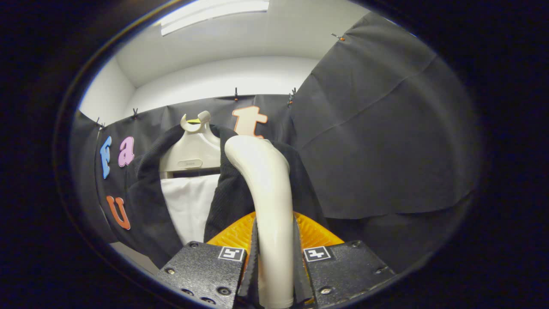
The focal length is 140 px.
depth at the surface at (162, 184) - 17 cm.
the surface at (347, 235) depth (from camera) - 42 cm.
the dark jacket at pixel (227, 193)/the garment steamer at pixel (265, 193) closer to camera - The garment steamer.
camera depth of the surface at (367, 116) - 35 cm.
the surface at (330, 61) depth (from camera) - 42 cm.
